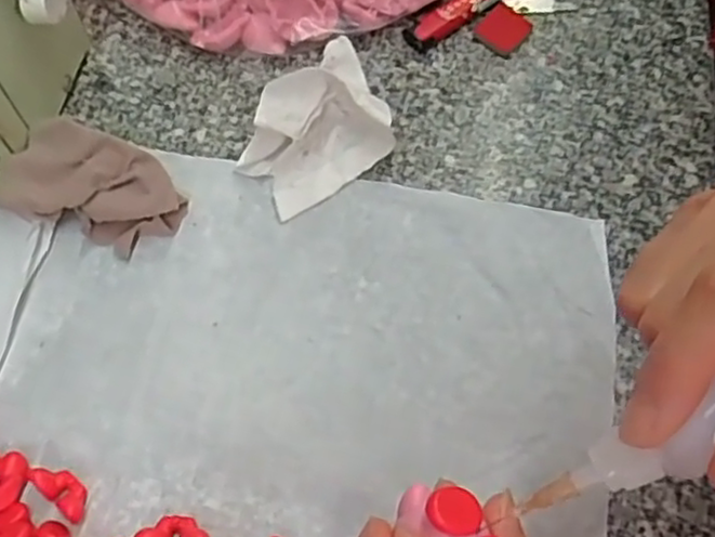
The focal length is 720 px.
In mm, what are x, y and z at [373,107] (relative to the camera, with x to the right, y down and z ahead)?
(9, -90, 405)

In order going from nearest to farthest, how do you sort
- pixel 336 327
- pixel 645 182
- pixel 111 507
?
pixel 111 507
pixel 336 327
pixel 645 182

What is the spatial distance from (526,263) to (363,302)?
9.0cm

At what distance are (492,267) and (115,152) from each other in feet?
0.68

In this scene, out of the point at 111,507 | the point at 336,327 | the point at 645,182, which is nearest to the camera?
the point at 111,507

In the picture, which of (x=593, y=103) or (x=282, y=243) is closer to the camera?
(x=282, y=243)

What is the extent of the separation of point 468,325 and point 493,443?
0.06 metres

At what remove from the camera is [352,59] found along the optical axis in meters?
0.45

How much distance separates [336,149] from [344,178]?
2.0 centimetres

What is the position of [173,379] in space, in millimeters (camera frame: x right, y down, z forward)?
(-89, 54, 355)

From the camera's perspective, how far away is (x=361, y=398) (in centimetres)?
35.2

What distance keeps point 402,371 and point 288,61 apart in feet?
0.72

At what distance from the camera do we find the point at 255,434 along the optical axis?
1.127 feet

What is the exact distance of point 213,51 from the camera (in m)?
0.46

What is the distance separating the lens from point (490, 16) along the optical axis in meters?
0.47

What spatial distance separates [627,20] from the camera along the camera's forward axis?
47.1 centimetres

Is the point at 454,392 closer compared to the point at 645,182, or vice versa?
the point at 454,392

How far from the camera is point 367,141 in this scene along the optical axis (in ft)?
1.40

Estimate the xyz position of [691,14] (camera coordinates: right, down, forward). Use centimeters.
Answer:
(22.1, -16.8, 47.2)

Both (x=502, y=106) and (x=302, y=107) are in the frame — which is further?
(x=502, y=106)

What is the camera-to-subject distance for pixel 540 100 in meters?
0.44

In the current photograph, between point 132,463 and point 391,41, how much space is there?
29.7cm

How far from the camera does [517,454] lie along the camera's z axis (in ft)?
1.11
